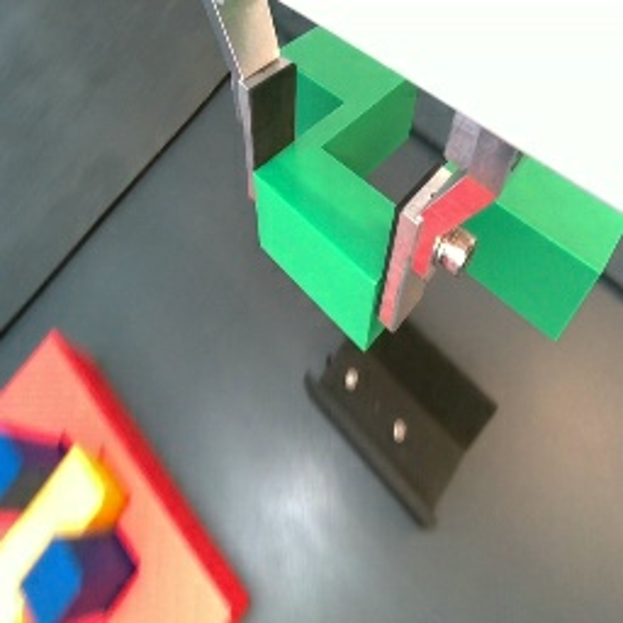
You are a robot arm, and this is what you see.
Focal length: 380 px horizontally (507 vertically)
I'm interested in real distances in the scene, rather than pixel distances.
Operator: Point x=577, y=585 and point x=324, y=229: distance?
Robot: 0.288 meters.
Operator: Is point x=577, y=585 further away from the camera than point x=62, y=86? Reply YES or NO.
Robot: NO.
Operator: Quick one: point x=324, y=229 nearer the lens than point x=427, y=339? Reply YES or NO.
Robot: YES.
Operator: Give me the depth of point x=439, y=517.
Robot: 0.298 meters.
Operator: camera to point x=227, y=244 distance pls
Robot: 0.392 meters.
